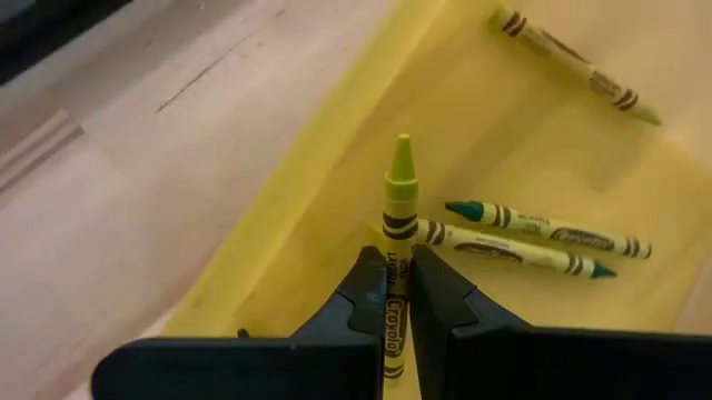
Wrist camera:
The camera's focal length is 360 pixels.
Tell me the distance between the spot at (374, 36) and the spot at (427, 111). (in centimetres) Answer in JSON. -> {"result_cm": 3.7}
Of the spot at (245, 109) and the spot at (437, 260), which lies nearer to the camera? Answer in JSON. -> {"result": "spot at (437, 260)"}
Can you estimate how far the spot at (230, 120) is from the spot at (409, 299) (centimetres)? Answer in JSON. -> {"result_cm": 9.2}
The spot at (230, 120) nearer to the lens than the spot at (409, 299)? Answer in JSON. -> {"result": false}
